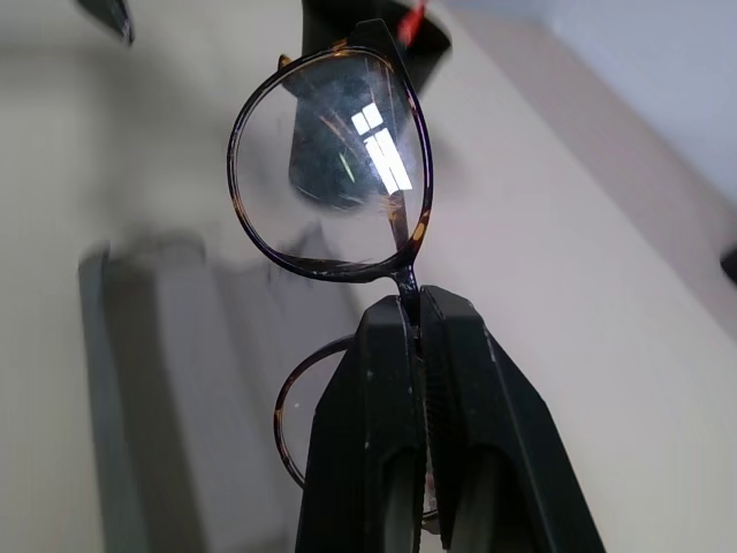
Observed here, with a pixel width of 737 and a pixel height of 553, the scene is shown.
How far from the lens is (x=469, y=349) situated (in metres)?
0.071

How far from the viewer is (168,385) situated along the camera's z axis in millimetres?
202

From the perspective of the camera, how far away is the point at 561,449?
0.063m

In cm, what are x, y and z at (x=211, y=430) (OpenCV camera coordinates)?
(-6.6, 6.7, 19.6)

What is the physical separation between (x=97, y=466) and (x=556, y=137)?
0.473 metres

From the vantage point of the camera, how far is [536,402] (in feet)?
0.222

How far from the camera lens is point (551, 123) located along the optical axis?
484 mm

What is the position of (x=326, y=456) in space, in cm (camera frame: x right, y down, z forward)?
(-0.5, 2.4, 6.1)

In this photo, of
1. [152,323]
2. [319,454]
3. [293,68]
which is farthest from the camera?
[152,323]

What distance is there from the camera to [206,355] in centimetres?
21.6

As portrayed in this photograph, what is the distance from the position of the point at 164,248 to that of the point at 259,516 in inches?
5.68

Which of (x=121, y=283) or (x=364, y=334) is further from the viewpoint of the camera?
(x=121, y=283)

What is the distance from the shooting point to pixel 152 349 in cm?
20.9

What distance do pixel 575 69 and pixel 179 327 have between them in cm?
62.9

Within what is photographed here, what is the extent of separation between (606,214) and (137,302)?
1.240ft

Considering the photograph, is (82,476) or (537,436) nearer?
(537,436)

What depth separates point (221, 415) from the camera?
7.93 inches

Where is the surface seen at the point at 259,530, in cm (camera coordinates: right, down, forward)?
(-4.1, 10.0, 17.9)

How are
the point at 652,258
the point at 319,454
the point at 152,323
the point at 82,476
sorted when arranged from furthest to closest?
the point at 652,258, the point at 152,323, the point at 82,476, the point at 319,454

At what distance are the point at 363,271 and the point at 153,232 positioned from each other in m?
0.179

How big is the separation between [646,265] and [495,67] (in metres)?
0.300

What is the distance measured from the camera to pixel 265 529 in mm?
179

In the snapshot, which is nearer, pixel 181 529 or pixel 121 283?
pixel 181 529
